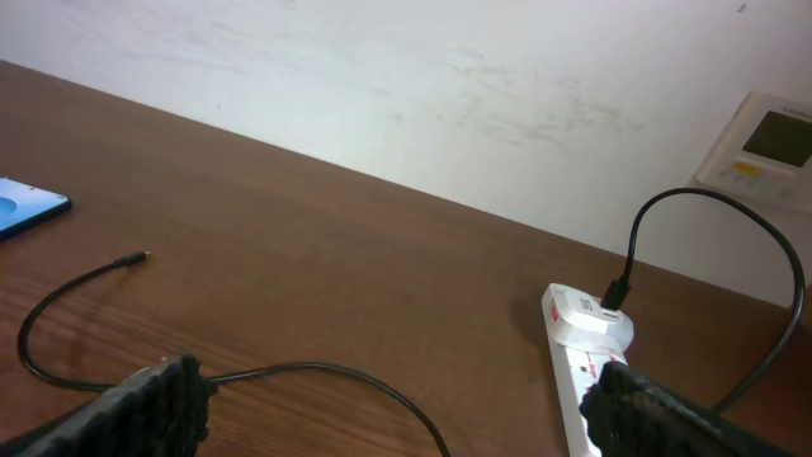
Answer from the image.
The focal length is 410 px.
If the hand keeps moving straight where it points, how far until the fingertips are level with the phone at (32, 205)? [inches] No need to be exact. 10
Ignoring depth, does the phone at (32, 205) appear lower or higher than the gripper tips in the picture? higher
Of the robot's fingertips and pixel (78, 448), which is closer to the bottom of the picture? pixel (78, 448)
